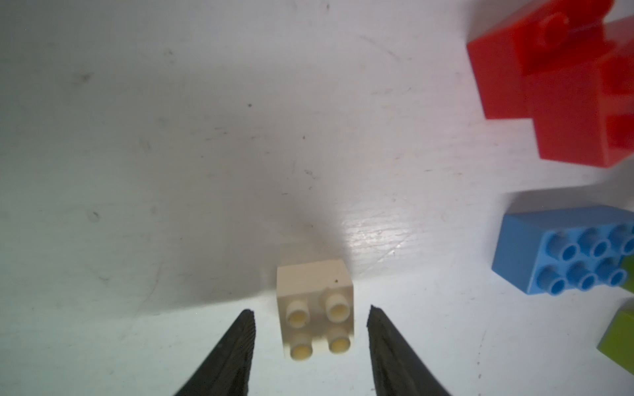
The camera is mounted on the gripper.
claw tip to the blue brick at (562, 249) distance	11 cm
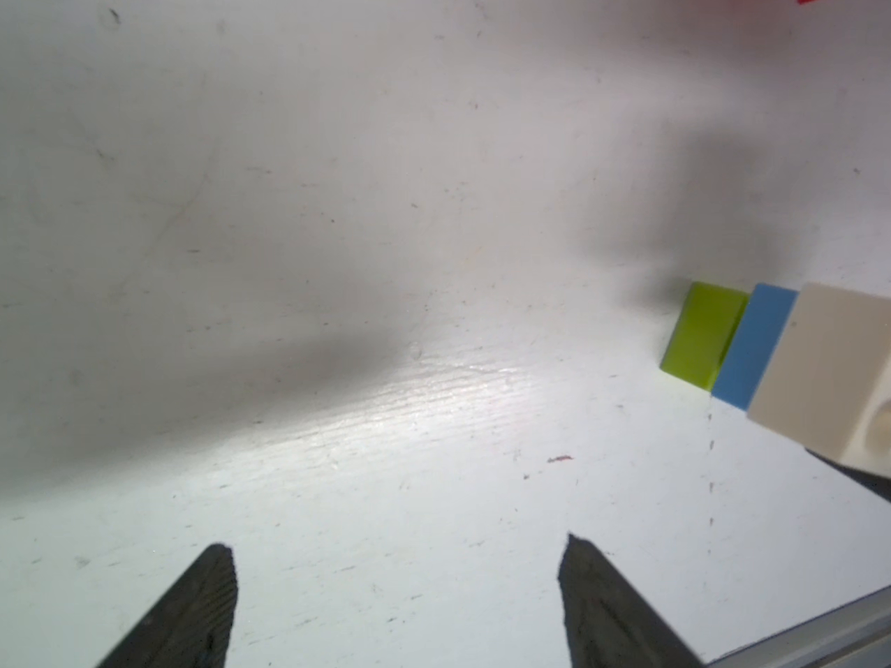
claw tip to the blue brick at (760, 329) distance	12 cm
